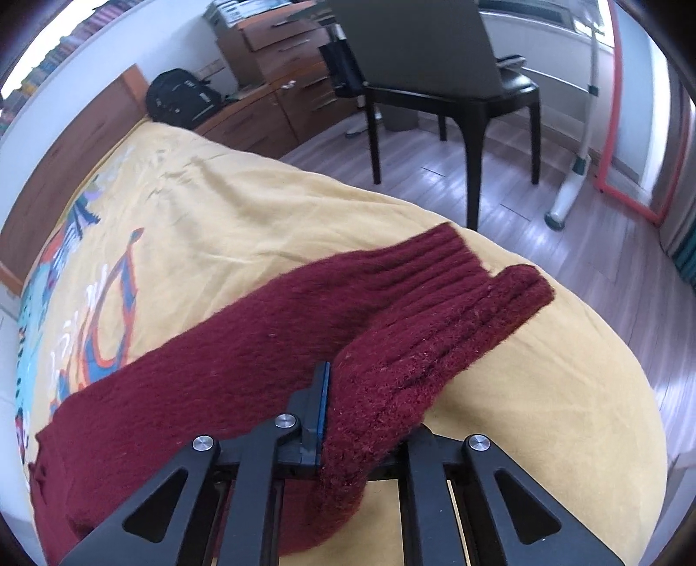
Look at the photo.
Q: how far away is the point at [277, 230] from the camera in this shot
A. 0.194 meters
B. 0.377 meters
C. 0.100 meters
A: A
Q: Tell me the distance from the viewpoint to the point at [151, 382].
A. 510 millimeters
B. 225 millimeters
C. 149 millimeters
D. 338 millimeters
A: C
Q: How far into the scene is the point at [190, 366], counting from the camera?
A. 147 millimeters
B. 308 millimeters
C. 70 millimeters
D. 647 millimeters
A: A
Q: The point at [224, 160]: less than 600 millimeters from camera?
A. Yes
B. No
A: A
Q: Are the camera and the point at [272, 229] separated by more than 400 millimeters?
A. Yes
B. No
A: B
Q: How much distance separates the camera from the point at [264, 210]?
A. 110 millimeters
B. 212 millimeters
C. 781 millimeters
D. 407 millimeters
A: B
